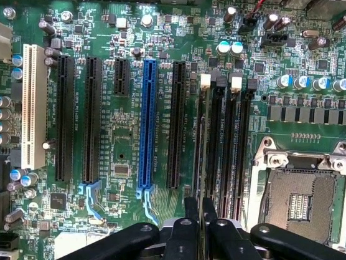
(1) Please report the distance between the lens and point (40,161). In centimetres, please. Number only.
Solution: 17.8
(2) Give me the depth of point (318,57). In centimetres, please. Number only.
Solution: 17.5
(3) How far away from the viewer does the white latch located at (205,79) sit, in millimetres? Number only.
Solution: 160
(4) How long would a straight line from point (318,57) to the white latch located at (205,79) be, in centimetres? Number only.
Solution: 8.8
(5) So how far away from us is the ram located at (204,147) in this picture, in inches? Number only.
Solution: 7.0
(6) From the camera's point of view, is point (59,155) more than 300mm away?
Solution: no
